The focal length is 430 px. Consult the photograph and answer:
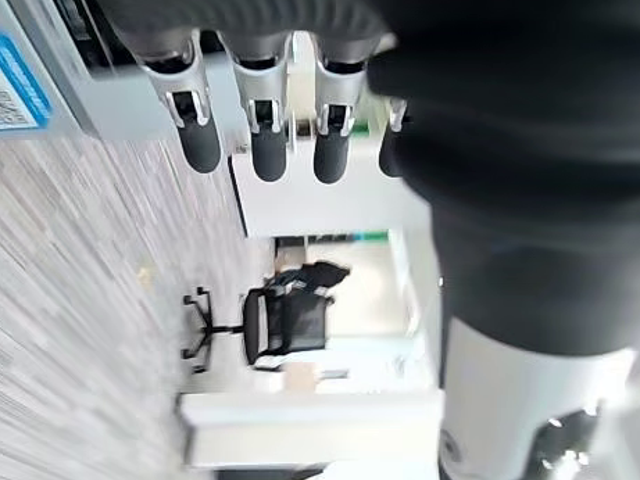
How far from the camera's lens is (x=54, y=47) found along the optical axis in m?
0.271

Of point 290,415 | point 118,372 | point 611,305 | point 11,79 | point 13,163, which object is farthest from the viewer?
point 290,415

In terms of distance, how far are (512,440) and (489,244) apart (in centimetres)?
5.7

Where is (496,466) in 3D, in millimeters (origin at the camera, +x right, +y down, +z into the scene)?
(44, 57, 105)

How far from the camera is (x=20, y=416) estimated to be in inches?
41.08

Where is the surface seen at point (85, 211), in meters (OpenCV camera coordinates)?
(-0.743, -0.088, 1.389)

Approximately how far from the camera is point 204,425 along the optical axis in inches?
86.13

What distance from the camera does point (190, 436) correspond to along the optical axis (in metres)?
2.190

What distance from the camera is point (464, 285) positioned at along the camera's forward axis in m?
0.077

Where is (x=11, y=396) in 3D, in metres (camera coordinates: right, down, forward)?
(-0.735, 0.374, 1.022)

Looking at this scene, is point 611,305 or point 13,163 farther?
point 13,163

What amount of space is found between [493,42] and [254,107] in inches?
5.21

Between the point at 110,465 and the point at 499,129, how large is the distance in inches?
69.24

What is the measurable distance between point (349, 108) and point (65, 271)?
133.3cm

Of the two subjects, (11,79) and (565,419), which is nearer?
(565,419)

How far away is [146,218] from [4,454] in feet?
3.449

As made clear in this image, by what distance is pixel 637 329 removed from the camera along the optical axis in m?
0.071

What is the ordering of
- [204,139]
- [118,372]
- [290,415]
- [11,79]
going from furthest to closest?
[290,415] > [118,372] > [11,79] > [204,139]

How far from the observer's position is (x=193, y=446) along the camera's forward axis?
2.175 m

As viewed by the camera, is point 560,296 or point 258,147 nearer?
point 560,296

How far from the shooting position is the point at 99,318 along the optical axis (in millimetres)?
1429

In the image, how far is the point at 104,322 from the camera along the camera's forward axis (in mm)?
1459
